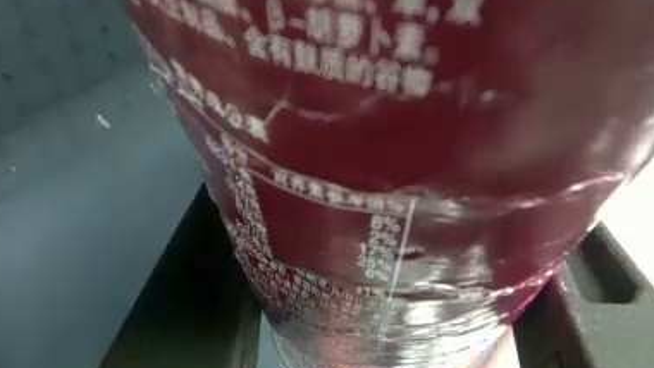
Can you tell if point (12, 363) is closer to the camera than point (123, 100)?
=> Yes
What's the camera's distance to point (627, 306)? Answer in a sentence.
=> Point (627, 306) has a depth from the camera of 7.8 cm.
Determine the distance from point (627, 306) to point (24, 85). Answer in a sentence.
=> As the crow flies, point (627, 306) to point (24, 85) is 39.5 cm.
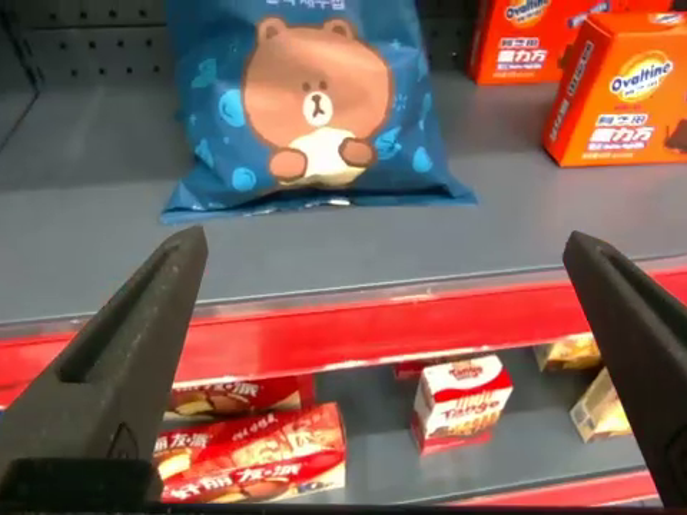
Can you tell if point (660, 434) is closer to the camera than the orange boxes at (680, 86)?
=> Yes
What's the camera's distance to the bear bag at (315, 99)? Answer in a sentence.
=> The bear bag at (315, 99) has a depth from the camera of 28.4 cm.
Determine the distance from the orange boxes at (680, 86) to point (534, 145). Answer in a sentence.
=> As the crow flies, the orange boxes at (680, 86) to point (534, 145) is 10.4 cm.
